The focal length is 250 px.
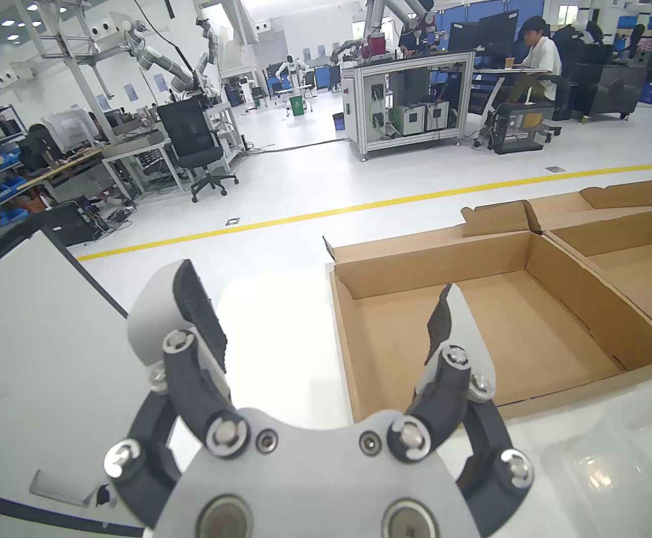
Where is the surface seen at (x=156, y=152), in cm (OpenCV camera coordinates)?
(-247.0, -184.9, 361.2)

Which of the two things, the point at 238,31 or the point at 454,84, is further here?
the point at 238,31

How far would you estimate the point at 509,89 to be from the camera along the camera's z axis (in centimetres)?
229.7

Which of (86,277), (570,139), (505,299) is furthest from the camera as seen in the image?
(570,139)

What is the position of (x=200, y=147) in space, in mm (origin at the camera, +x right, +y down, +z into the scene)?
(-1360, -1460, 2780)

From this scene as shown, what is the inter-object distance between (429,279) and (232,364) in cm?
33.0

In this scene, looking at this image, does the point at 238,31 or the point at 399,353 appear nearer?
the point at 399,353

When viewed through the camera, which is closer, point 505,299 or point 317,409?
point 317,409

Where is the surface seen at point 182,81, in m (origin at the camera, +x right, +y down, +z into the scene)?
(-1.640, -2.317, 2.807)

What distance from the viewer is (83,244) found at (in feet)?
8.22

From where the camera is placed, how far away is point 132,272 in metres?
1.92

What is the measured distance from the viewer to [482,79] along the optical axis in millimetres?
2609

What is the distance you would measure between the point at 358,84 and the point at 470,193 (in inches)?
61.90

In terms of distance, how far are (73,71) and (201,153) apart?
2.29 metres

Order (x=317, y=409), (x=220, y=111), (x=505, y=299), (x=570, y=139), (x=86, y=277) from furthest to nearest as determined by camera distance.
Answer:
(x=220, y=111)
(x=570, y=139)
(x=86, y=277)
(x=505, y=299)
(x=317, y=409)

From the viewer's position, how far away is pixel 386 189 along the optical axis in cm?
221.9

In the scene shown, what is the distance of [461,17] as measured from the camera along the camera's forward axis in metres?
3.08

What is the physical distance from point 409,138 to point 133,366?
3.15m

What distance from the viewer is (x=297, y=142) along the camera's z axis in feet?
13.05

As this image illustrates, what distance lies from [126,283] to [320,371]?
2111 mm

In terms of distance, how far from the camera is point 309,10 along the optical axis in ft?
15.50

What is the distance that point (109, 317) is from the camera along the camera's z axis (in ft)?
1.58

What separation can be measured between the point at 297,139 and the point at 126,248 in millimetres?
3141
